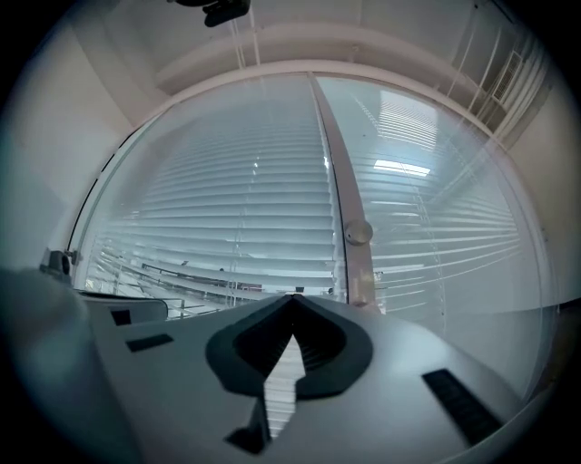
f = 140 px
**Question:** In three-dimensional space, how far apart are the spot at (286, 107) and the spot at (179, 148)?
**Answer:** 401 mm.

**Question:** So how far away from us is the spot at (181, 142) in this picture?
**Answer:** 374 mm.

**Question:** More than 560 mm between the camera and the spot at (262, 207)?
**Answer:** No.

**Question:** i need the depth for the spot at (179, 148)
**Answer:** 357 mm.

